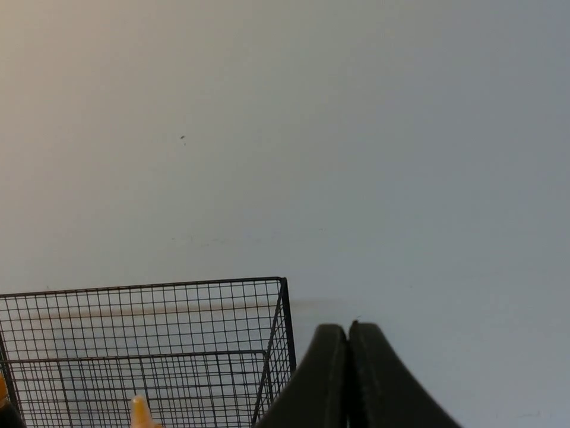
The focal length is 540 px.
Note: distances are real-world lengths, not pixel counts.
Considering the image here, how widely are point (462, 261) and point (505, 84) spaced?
0.650ft

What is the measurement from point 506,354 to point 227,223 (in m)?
0.361

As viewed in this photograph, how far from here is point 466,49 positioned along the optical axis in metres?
0.552

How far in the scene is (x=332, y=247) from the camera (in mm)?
625

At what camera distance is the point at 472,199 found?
1.907ft

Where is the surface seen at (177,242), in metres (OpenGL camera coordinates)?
(-0.128, -0.035, -0.659)

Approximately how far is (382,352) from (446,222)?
1.711 feet

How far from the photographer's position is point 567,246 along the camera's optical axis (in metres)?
0.570

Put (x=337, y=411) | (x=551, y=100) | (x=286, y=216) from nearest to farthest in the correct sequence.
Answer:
(x=337, y=411) → (x=551, y=100) → (x=286, y=216)

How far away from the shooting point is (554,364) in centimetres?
60.0

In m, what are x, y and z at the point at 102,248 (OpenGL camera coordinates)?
(-0.221, -0.043, -0.678)

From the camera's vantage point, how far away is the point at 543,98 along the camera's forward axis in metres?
0.547

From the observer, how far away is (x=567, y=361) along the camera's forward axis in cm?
59.6

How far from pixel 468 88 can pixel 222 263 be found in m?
0.343

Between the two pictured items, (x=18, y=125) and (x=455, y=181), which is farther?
(x=18, y=125)

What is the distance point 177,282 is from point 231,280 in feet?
0.226

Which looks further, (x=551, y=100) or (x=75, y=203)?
(x=75, y=203)

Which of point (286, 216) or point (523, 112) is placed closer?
point (523, 112)

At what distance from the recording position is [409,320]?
24.60 inches

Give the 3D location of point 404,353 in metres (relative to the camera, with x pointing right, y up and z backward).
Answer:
(0.143, -0.167, -0.635)

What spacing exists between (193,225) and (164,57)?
7.53 inches

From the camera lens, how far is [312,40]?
579 millimetres

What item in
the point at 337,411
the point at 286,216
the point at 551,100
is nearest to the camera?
the point at 337,411
